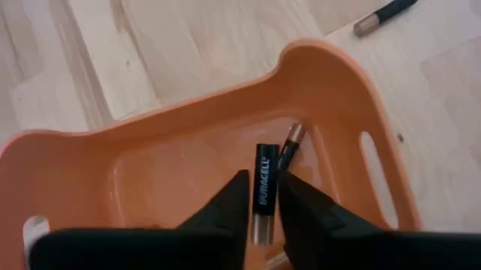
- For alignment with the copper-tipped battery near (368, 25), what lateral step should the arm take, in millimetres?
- 81 mm to the right
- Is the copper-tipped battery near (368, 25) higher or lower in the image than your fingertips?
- higher
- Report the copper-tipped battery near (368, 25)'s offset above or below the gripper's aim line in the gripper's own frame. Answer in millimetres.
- 70 mm up
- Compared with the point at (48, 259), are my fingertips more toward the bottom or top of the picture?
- top
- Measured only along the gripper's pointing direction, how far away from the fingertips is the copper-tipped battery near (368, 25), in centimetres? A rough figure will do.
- 10 cm
